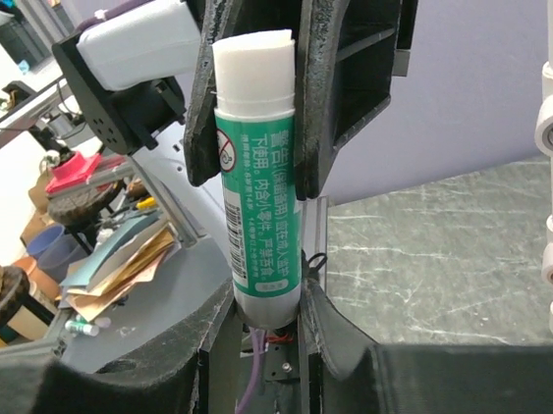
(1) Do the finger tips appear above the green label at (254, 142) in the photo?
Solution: No.
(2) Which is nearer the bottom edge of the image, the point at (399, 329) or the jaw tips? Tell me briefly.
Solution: The point at (399, 329) is closer to the bottom edge than the jaw tips.
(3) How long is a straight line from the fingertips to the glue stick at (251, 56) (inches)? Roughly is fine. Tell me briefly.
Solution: About 3 in.
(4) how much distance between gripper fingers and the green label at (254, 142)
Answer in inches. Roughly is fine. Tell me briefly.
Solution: I estimate 3 in.
